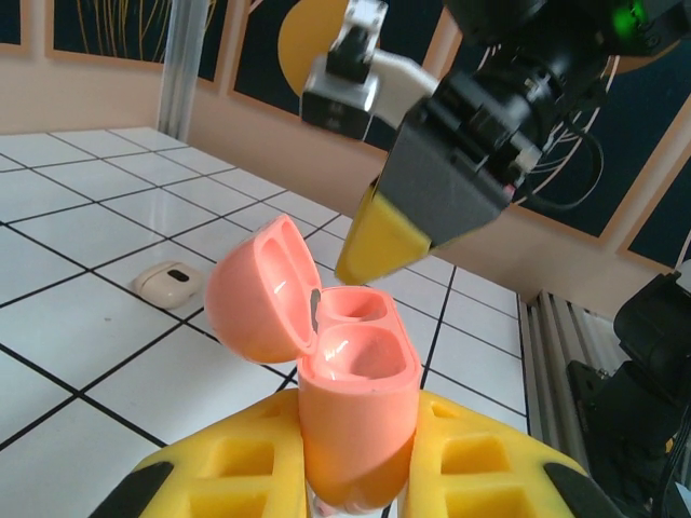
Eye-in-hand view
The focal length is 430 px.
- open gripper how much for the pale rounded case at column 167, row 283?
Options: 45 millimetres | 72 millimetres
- 45 millimetres
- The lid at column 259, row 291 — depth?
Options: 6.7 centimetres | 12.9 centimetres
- 6.7 centimetres
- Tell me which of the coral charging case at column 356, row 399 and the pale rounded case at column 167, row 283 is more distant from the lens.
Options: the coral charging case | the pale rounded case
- the pale rounded case
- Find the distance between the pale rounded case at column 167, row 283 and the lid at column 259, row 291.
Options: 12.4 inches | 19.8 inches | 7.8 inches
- 12.4 inches
